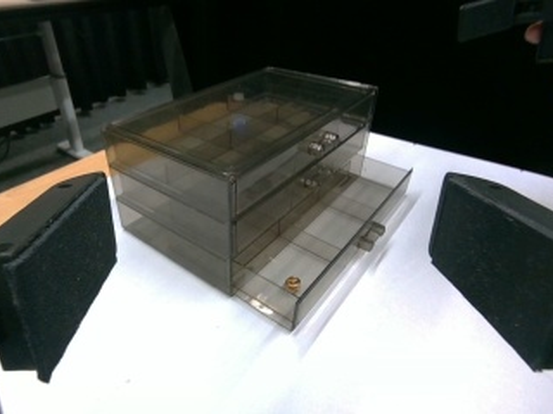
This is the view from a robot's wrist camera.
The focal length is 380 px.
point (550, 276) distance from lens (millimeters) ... 73
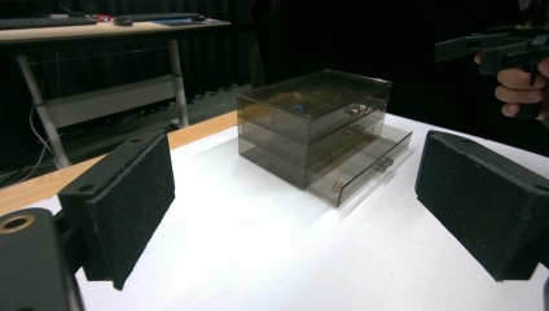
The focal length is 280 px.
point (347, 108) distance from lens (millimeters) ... 392
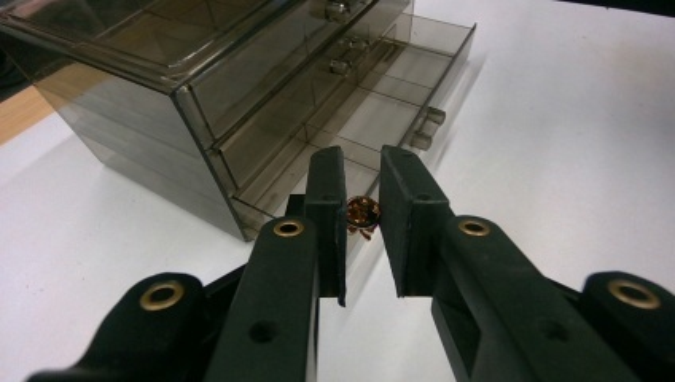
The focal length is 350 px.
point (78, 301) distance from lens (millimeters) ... 184
